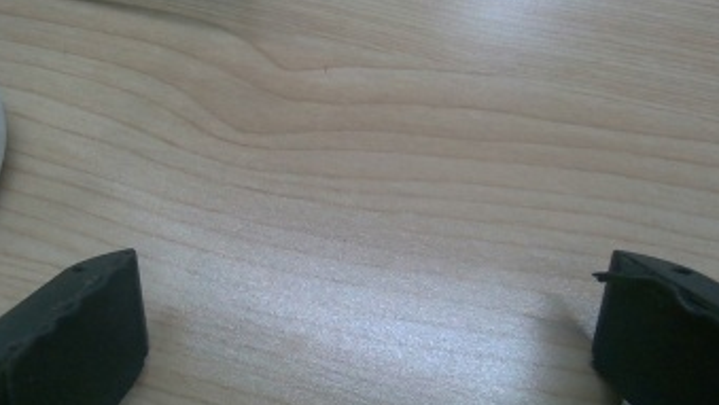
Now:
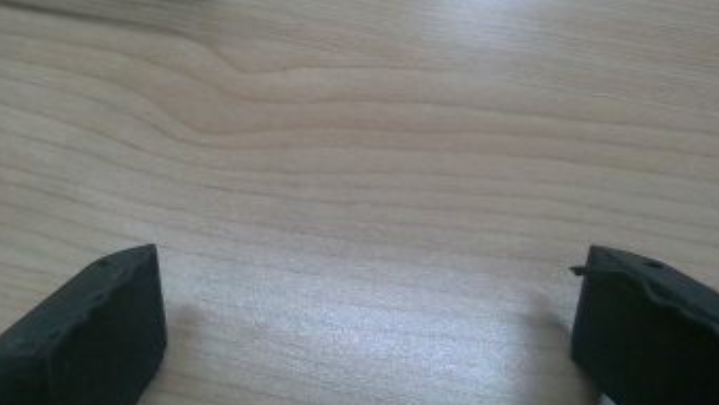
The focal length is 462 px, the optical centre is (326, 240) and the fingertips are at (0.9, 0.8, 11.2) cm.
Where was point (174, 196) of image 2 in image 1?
[212, 197]
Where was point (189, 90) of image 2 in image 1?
[228, 86]
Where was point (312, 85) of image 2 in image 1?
[355, 86]
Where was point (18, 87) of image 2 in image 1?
[53, 77]
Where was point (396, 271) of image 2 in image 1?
[443, 286]
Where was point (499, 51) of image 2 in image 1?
[549, 56]
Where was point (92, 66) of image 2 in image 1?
[129, 58]
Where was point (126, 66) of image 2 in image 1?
[163, 59]
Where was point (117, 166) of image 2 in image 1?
[153, 163]
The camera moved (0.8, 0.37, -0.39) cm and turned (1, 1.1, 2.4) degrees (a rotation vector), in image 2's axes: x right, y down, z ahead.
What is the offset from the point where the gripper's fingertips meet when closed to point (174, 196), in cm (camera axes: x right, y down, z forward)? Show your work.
Match in image 1: (212, 197)
Lens distortion: small
With the camera's turn undone = (212, 197) rotated by (-1, -1.1, -2.4) degrees = (201, 210)
Shift in x = 201 - 174 = 27 px
Pixels from centre = 201 - 326 = -125 px
Depth = (focal length × move right - pixels from centre × move ahead) / shift = (462 × 0.8 - (-125) × (-0.39)) / 27 = (369.6 - 48.75) / 27 = 320.85 / 27 = 11.9 cm
Right of the camera = (x - centre x) × depth / focal length = (174 - 326) × 11.9 / 462 = -3.9 cm
Down from the camera = (y - centre y) × depth / focal length = (196 - 240) × 11.9 / 462 = -1.1 cm
From the fingertips = (right, down, depth) - fingertips = (-3.9, -1.1, 11.9) - (0.9, 0.8, 11.2) = (-4.8, -1.9, 0.7) cm
Is that point where the fingertips would close? maybe
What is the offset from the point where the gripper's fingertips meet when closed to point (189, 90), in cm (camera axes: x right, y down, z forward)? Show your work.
Match in image 1: (228, 86)
Lens distortion: small
With the camera's turn undone = (228, 86) rotated by (-1, -1.1, -2.4) degrees = (213, 99)
Shift in x = 213 - 189 = 24 px
Pixels from centre = 213 - 326 = -113 px
Depth = (focal length × move right - pixels from centre × move ahead) / shift = (462 × 0.8 - (-113) × (-0.39)) / 24 = (369.6 - 44.07) / 24 = 325.53 / 24 = 13.6 cm
Right of the camera = (x - centre x) × depth / focal length = (189 - 326) × 13.6 / 462 = -4.0 cm
Down from the camera = (y - centre y) × depth / focal length = (90 - 240) × 13.6 / 462 = -4.4 cm
From the fingertips = (right, down, depth) - fingertips = (-4.0, -4.4, 13.6) - (0.9, 0.8, 11.2) = (-4.9, -5.2, 2.4) cm
Is that point where the fingertips would close? no
